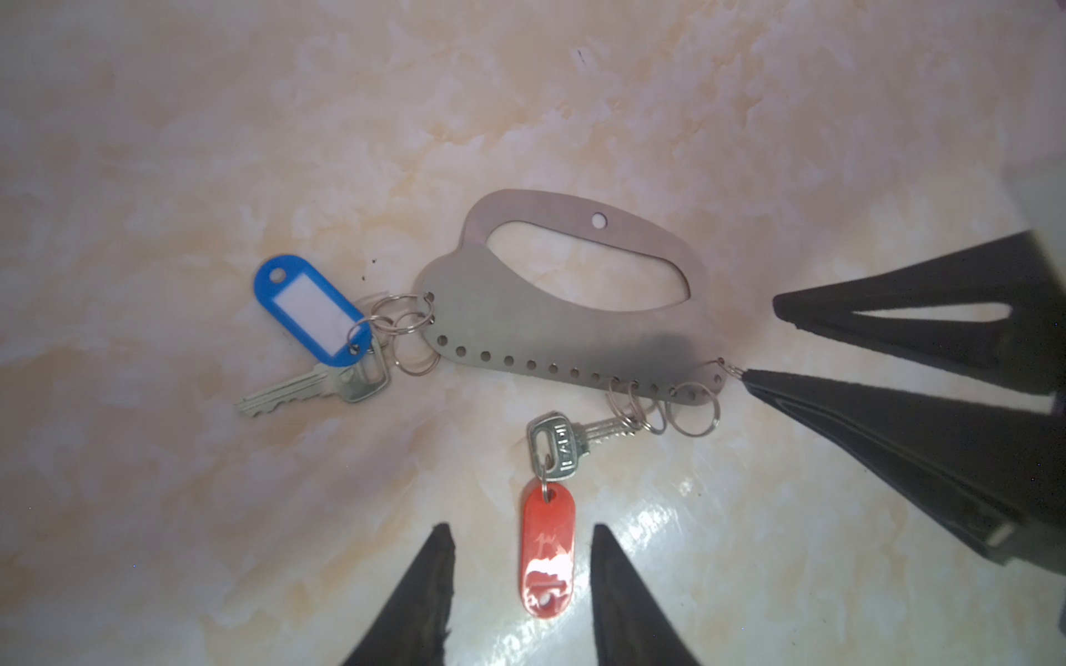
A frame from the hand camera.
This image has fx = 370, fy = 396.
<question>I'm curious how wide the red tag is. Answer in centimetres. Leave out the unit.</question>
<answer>2.3</answer>
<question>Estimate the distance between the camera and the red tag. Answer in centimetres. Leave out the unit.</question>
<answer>15.3</answer>
